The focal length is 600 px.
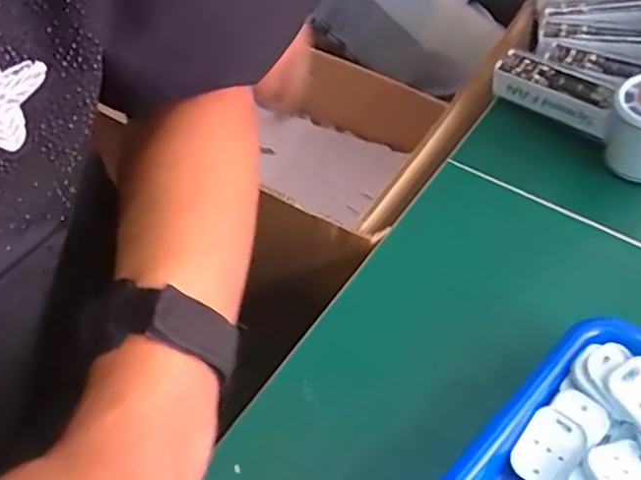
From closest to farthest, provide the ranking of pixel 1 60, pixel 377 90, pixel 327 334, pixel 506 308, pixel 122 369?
pixel 1 60 < pixel 122 369 < pixel 506 308 < pixel 327 334 < pixel 377 90

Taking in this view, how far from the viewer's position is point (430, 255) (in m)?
0.644

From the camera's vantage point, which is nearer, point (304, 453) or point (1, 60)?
point (1, 60)

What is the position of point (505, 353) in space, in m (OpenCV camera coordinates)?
(0.198, 0.121, 0.639)

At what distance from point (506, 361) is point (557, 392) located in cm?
32.9

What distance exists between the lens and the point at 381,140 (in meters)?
0.857

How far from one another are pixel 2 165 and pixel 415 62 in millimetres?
682

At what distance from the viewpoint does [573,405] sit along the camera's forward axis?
317mm

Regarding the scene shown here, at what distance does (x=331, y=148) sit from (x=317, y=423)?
1.267 ft

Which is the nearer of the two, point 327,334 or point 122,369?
point 122,369

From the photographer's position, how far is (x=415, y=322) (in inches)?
26.77

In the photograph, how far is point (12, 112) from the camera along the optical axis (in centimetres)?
20.8

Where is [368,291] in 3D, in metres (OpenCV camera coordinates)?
(0.056, 0.059, 0.691)

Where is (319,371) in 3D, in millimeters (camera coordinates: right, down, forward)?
(-1, 161, 738)

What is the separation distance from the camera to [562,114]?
45.9cm

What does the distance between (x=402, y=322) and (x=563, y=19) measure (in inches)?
13.85

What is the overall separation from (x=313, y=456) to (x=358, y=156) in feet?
1.357

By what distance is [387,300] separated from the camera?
2.253ft

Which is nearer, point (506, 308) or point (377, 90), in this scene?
point (506, 308)

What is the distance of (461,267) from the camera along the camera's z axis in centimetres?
63.4

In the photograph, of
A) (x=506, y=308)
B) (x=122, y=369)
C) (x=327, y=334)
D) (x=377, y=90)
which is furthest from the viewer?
(x=377, y=90)

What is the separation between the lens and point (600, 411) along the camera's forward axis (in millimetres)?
316

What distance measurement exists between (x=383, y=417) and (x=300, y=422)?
0.108 m
